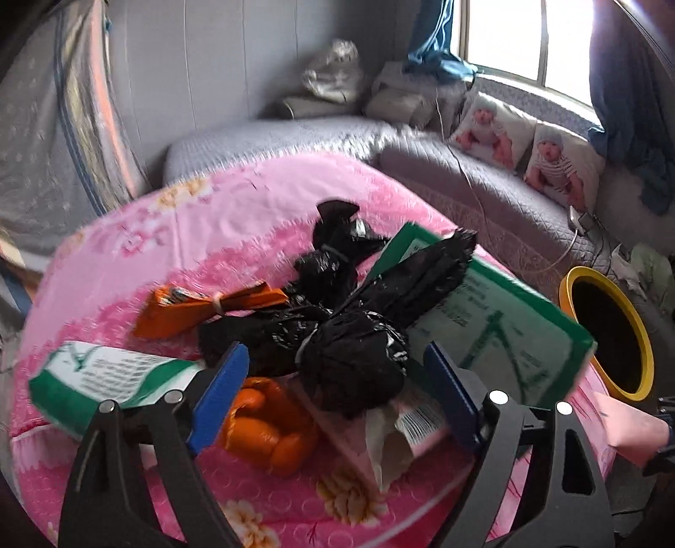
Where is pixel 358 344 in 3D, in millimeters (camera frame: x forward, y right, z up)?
(104, 9, -29)

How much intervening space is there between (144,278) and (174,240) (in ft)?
0.235

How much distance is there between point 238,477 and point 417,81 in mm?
1914

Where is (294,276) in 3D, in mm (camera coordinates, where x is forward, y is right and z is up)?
(248, -41, -2)

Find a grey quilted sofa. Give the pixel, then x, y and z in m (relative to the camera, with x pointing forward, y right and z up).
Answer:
(485, 181), at (0.769, 0.528, 0.328)

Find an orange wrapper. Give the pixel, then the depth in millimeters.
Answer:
(198,305), 174 millimeters

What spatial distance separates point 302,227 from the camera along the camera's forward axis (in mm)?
304

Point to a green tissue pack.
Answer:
(101, 375)

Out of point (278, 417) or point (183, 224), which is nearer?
point (278, 417)

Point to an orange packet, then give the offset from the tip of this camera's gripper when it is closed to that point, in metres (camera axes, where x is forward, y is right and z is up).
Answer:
[270,434], offset (-0.017, -0.034, -0.049)

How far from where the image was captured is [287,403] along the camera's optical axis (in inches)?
4.96

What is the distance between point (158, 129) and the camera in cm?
115.7

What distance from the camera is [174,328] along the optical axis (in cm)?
17.7

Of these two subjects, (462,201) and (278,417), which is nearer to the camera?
(278,417)

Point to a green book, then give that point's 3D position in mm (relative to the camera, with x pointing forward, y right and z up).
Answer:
(498, 321), at (123, 90, -26)

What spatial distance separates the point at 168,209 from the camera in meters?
0.348

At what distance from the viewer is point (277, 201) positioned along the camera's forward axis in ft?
1.142

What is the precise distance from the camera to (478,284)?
13.6cm

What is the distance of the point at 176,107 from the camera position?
1.146 meters

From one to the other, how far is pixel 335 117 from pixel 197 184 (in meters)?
1.360

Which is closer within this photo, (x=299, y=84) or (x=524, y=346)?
(x=524, y=346)

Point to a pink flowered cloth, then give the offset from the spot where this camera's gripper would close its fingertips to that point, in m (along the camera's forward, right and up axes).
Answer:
(220, 227), offset (0.180, -0.152, 0.095)

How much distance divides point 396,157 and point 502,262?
0.611 metres
